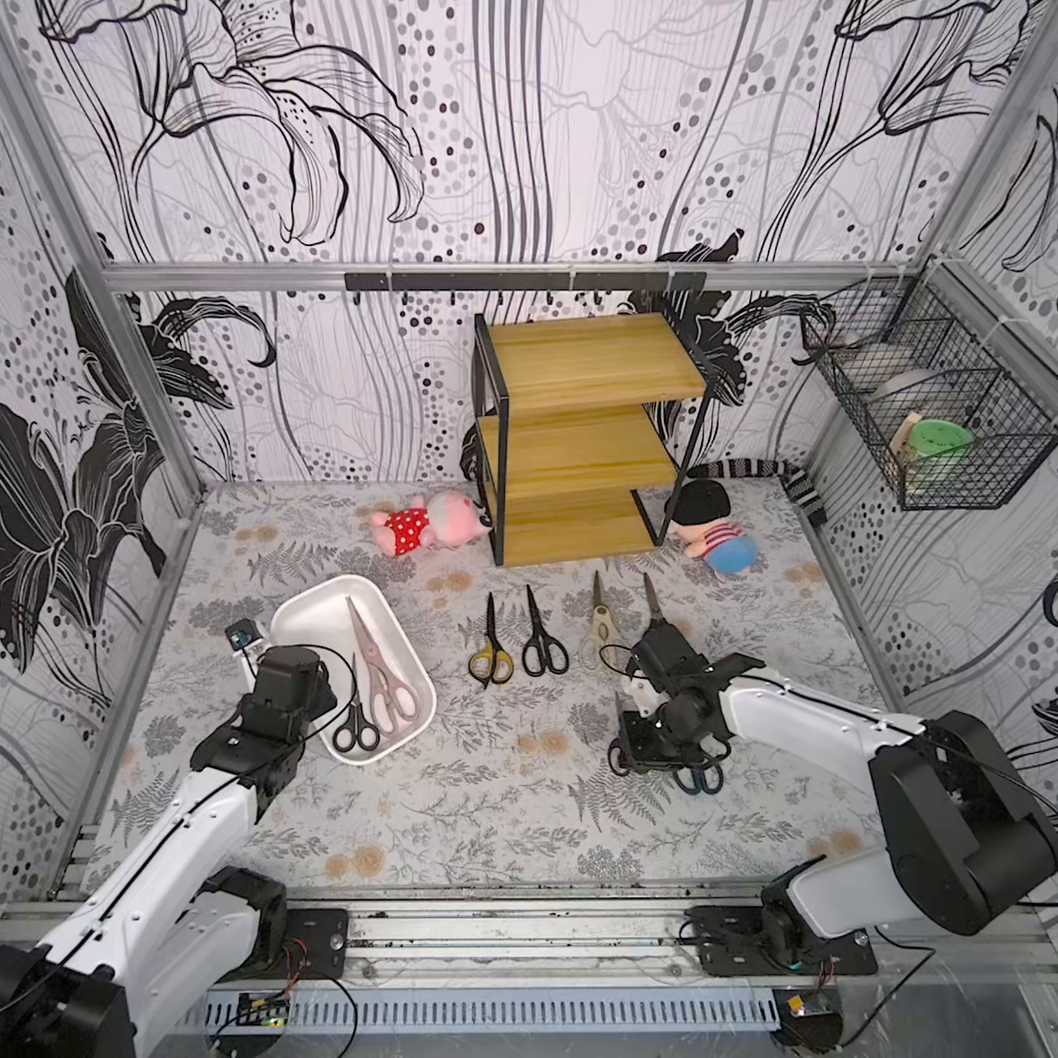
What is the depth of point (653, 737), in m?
0.783
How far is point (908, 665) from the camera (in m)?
1.000
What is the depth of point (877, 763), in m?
0.462
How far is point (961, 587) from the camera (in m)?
0.892
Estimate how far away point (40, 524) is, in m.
0.833
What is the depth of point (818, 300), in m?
0.985
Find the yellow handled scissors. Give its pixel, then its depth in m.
(494, 665), 0.980 m
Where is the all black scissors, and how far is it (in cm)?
(543, 651), 100.3 cm
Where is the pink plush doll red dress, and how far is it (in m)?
(448, 517), 1.096 m
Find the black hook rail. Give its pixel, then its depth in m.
(353, 282), 0.931 m
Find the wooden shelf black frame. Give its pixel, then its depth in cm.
(586, 428), 109.3 cm
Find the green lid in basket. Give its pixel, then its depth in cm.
(928, 437), 81.2 cm
